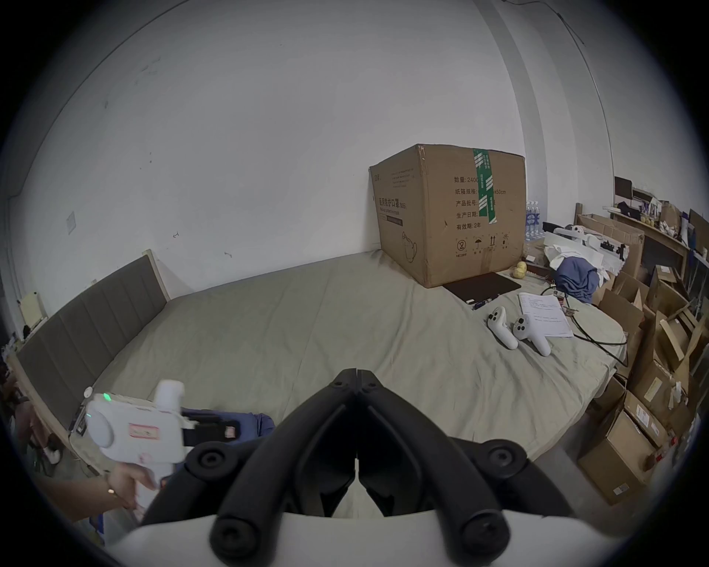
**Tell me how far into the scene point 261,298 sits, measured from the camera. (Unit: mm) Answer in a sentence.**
From the lens, point 261,298 is about 852 mm away.

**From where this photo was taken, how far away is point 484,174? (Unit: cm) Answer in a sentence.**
Point 484,174 appears at a camera distance of 59.2 cm.

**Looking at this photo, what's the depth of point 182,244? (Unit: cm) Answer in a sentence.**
The camera is separated from point 182,244 by 102.4 cm.

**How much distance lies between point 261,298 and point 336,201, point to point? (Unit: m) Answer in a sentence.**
Taking depth into account, point 261,298 and point 336,201 are 0.668 m apart.

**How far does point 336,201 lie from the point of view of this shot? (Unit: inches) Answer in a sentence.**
Point 336,201 sits 44.3 in from the camera.

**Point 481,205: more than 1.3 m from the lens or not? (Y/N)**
N

